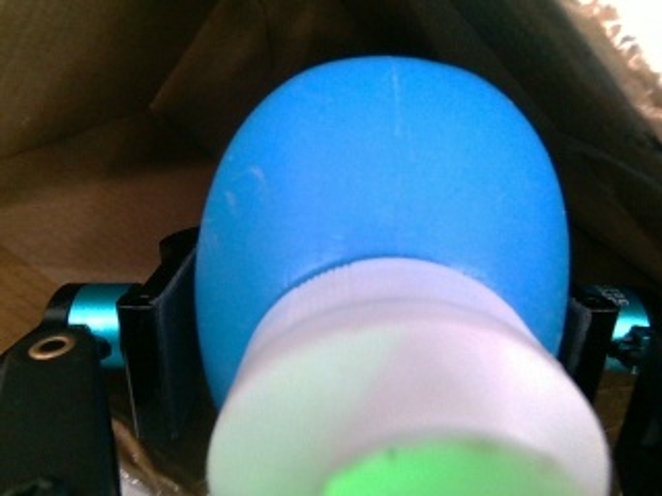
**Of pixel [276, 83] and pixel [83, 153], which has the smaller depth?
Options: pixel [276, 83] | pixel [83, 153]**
pixel [83, 153]

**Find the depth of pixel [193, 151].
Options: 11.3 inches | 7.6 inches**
7.6 inches

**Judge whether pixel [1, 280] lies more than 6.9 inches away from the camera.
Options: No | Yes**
No

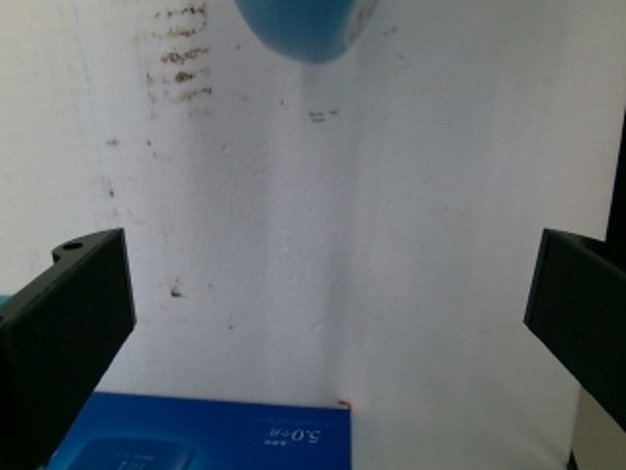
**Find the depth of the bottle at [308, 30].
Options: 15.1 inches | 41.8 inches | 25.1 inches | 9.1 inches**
9.1 inches

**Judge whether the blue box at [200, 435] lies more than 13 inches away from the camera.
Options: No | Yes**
No

